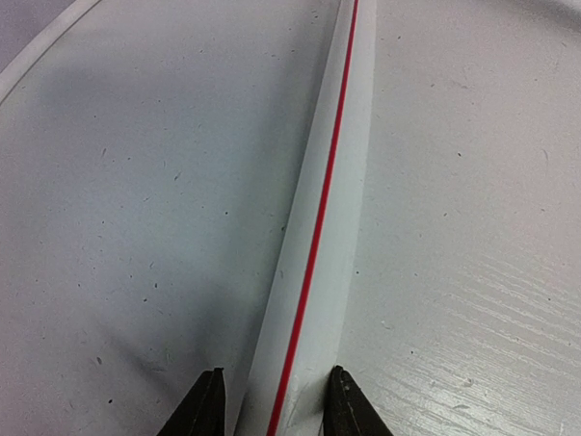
Point (466,281) closer than 5 centimetres to the lens?
1. No
2. Yes

1

5.4 centimetres: is point (54,362) farther than that from the camera?
1. No
2. Yes

2

What distance is point (322,159) from the camera at?
1. 5.0 centimetres
2. 2.9 centimetres
3. 8.5 centimetres
4. 14.5 centimetres

4

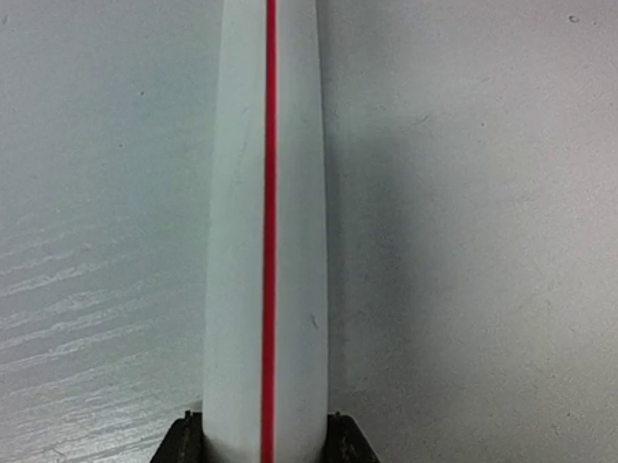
Point (152,181) closer than 9 centimetres to the lens?
1. No
2. Yes

1

6 centimetres: is point (533,317) farther than that from the camera?
1. Yes
2. No

1

What distance is point (559,397) from the camera at?
1. 11.2 centimetres
2. 18.3 centimetres

1

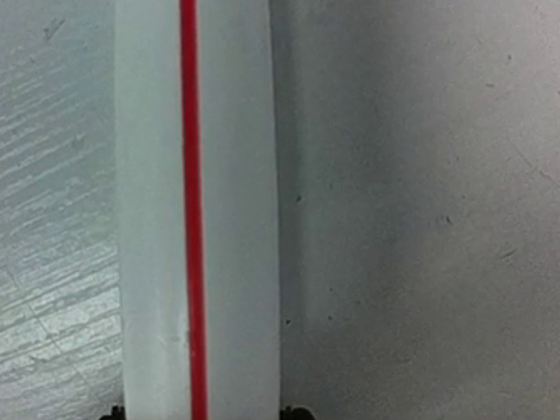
Point (200,200) closer than 13 centimetres to the lens?
1. Yes
2. No

1

7 centimetres: is point (494,250) farther than that from the camera?
1. Yes
2. No

1

What distance is point (20,100) from the camera at?
1. 4.4 centimetres
2. 9.6 centimetres

2

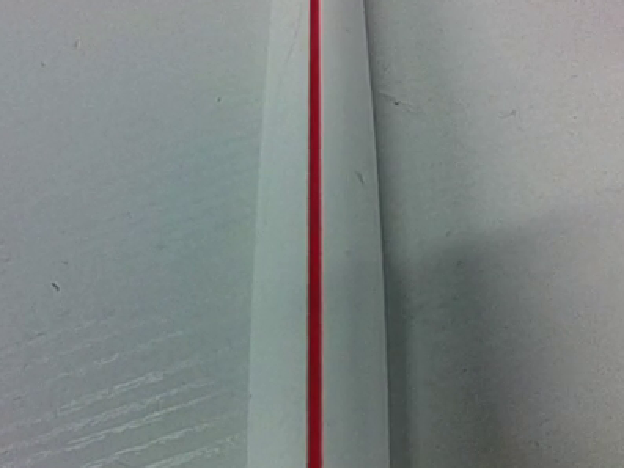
Point (374,206) closer than 20 centimetres to the lens?
1. No
2. Yes

2

30 centimetres: is point (164,91) farther than that from the camera?
1. Yes
2. No

2

What distance is point (305,462) from the camera at?
1. 19.0 centimetres
2. 9.3 centimetres
3. 39.1 centimetres

2

